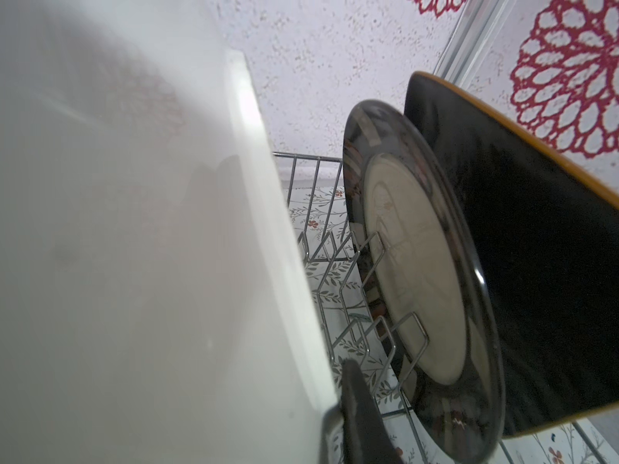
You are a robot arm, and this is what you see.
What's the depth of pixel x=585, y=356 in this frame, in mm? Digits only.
112
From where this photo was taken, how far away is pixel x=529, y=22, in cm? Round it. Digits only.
33
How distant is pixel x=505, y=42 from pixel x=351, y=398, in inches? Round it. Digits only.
20
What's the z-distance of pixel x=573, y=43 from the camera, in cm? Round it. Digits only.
29
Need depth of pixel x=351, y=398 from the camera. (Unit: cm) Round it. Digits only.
7
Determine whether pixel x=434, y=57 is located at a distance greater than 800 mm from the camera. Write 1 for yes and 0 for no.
0
